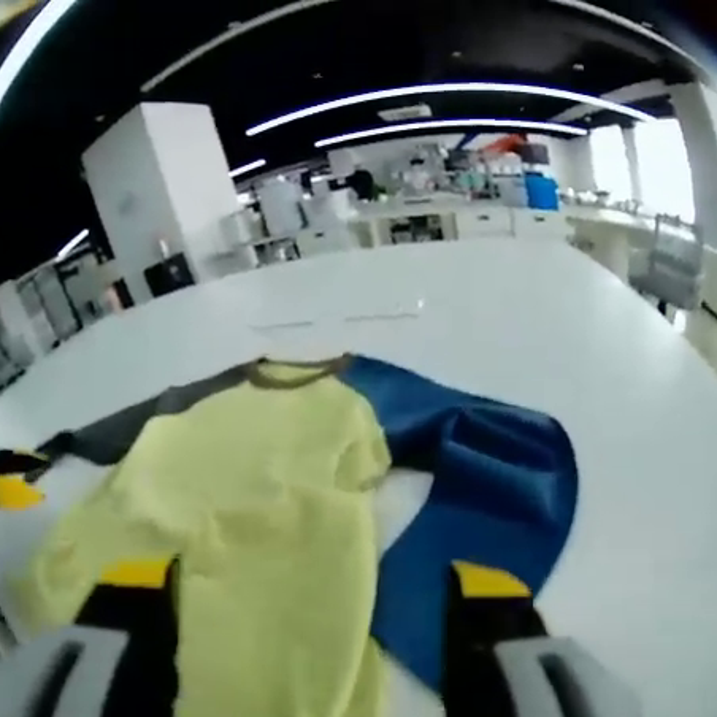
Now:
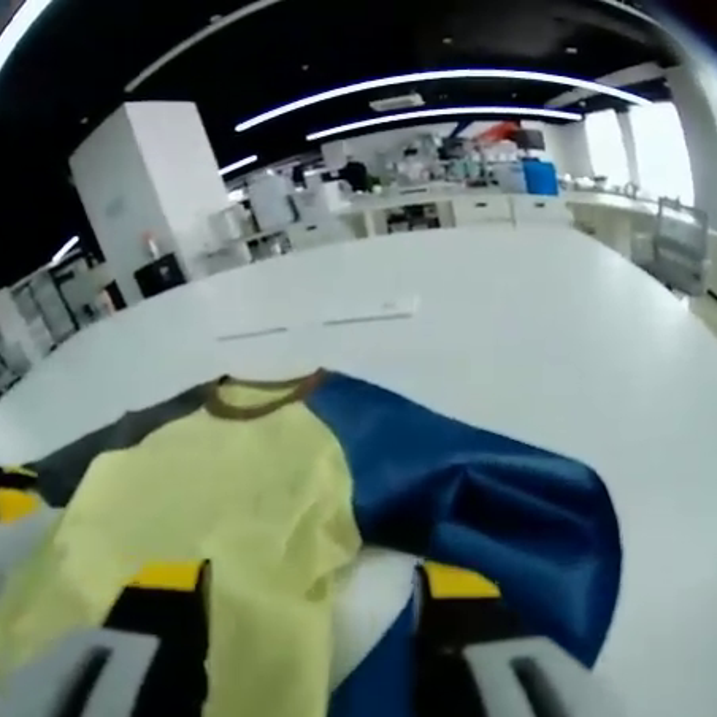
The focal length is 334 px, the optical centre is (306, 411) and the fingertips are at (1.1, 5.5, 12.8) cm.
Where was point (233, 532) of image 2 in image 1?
[276, 477]
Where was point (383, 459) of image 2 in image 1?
[407, 418]
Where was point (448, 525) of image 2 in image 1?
[455, 450]
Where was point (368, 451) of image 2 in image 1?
[395, 413]
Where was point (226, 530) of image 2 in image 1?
[269, 476]
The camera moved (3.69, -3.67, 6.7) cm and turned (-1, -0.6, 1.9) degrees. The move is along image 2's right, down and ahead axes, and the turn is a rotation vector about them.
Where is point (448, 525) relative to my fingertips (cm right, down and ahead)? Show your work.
Match in image 1: (455, 450)
Lens distortion: too large to triangulate
Estimated depth: about 13.9 cm
Right of the camera: about 6.6 cm
Down from the camera: about 5.3 cm
Offset = (right, down, depth) - fingertips = (6.6, 5.3, 13.9) - (1.1, 5.5, 12.8) = (5.5, -0.2, 1.1) cm
Would closing now pinch that exact spot? no
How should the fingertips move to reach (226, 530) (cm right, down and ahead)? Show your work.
Match in image 1: (269, 476)
Lens distortion: too large to triangulate
Estimated depth: about 19.7 cm
Right of the camera: about -5.1 cm
Down from the camera: about 7.5 cm
Offset = (right, down, depth) - fingertips = (-5.1, 7.5, 19.7) - (1.1, 5.5, 12.8) = (-6.2, 2.0, 6.9) cm
Would closing now pinch that exact spot? no
